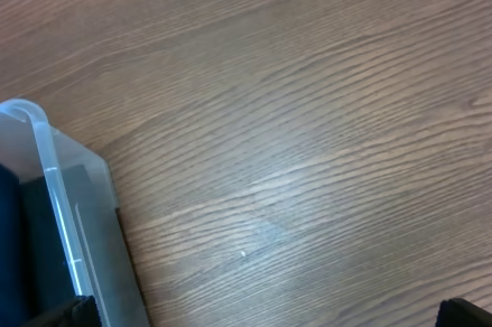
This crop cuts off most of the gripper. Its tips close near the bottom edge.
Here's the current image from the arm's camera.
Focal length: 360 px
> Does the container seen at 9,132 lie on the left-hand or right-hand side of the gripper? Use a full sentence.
With the gripper as reference, the container seen at 9,132 sits to the left.
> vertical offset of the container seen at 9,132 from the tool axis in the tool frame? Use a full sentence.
The up/down offset of the container seen at 9,132 from the tool axis, in gripper coordinates, is 2.6 cm down.
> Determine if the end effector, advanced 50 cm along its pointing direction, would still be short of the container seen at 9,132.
Nope
